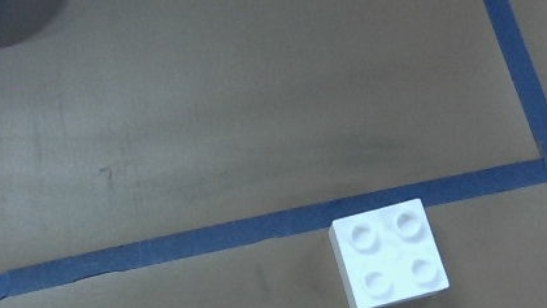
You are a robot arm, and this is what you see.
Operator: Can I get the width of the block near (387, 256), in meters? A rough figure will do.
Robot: 0.03 meters
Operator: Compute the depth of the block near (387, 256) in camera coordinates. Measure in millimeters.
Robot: 205 millimeters
